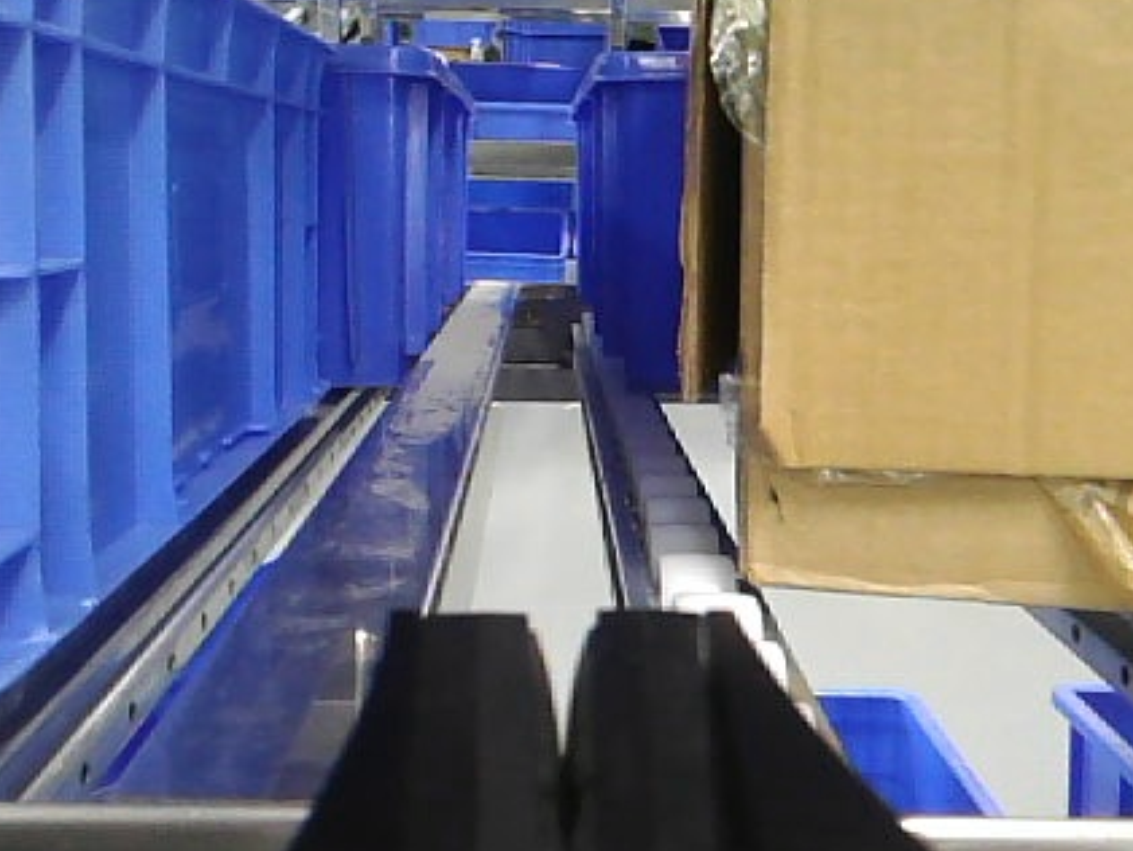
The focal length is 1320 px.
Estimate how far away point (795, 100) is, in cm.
31.9
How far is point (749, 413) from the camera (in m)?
0.33
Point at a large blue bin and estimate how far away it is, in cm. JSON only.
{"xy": [394, 141], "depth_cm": 62.5}
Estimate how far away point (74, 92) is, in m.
0.28
